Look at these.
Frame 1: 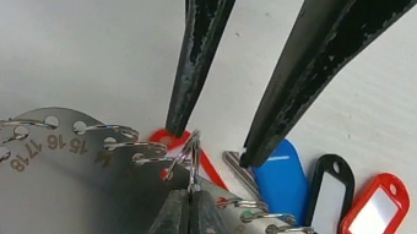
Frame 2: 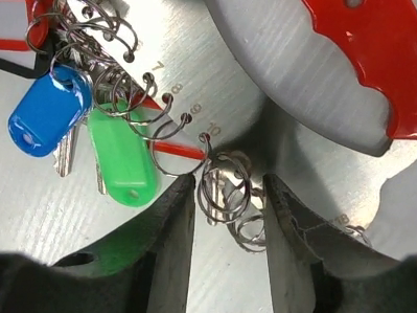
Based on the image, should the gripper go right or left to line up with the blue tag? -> Left.
